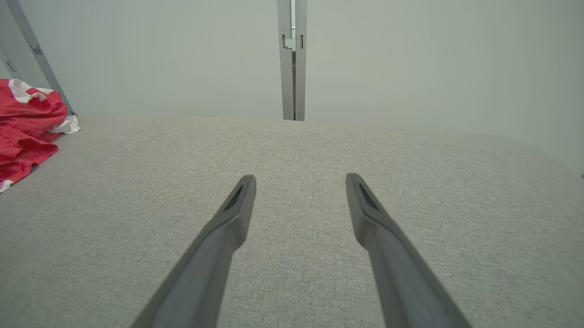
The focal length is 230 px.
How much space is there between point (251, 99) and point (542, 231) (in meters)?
0.742

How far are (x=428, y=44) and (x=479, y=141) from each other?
34.6 cm

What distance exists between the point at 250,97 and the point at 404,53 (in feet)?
1.591

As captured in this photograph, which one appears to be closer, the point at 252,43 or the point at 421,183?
the point at 421,183

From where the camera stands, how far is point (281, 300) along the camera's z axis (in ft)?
0.572

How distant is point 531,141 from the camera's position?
66.1cm

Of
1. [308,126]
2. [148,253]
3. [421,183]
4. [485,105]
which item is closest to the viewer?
[148,253]

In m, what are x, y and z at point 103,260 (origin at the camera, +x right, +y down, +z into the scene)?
(-0.175, 0.091, 0.203)

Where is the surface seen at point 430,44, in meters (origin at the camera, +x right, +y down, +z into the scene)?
(0.370, -0.318, 0.587)

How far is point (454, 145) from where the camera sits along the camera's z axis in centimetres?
37.3

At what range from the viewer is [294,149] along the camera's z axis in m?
0.348

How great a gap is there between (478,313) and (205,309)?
0.210 meters

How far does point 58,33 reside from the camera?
0.775 metres

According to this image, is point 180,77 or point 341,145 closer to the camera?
point 341,145

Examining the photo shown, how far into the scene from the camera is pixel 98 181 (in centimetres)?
29.2

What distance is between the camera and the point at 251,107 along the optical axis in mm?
789

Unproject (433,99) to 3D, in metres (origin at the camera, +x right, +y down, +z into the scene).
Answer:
(0.419, -0.190, 0.661)

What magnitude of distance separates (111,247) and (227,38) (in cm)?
65.7

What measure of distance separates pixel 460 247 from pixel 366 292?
106 mm

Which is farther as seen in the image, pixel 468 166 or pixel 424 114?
pixel 424 114

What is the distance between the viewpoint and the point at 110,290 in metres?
0.183

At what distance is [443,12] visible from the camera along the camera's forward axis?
1.789 ft

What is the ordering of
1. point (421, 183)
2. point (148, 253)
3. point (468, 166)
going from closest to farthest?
point (148, 253)
point (421, 183)
point (468, 166)
